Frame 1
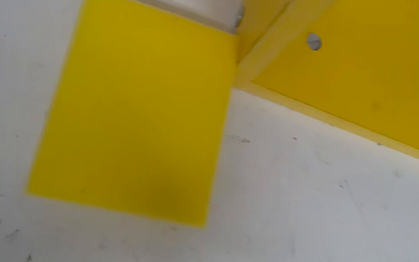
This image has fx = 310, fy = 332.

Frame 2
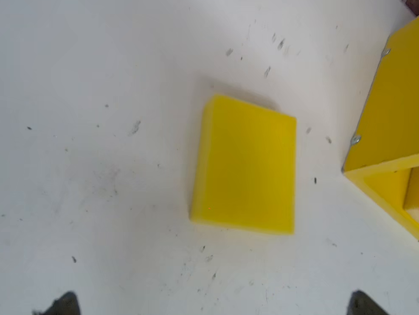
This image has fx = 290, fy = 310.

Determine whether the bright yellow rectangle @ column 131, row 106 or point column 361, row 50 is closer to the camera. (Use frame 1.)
bright yellow rectangle @ column 131, row 106
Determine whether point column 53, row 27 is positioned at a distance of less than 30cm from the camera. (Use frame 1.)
yes
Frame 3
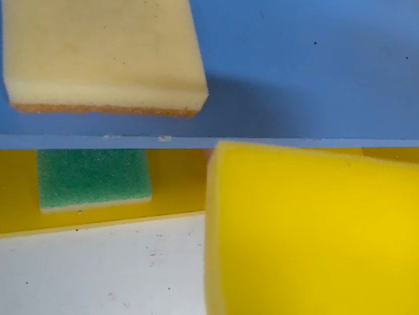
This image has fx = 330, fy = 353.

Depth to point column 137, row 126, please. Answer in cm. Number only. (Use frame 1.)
13.2
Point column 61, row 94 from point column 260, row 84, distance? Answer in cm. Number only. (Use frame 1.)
9.5
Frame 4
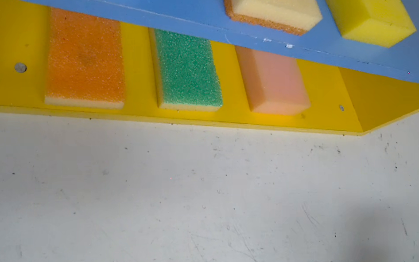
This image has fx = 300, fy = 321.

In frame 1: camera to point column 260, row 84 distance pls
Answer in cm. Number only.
16.6
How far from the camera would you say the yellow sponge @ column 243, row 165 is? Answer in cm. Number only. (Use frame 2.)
20.2
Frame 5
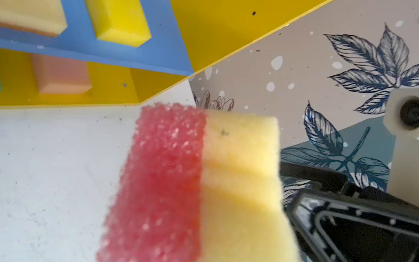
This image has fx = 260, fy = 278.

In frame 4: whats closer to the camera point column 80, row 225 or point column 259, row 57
point column 80, row 225
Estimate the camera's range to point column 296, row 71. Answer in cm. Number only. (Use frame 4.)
39.3
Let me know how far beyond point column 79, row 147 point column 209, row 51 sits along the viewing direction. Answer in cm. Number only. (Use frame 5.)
6.5
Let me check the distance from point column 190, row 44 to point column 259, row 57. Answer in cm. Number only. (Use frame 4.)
9.0
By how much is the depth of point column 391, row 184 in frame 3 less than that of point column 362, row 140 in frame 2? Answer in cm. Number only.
17.4
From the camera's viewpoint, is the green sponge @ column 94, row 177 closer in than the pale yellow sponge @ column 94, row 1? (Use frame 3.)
no
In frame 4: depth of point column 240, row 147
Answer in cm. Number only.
35.8
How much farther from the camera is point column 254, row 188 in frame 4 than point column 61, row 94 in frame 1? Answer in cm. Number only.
22.2
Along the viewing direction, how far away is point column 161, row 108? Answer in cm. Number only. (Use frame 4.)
30.5
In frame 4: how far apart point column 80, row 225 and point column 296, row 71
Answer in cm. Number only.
30.2
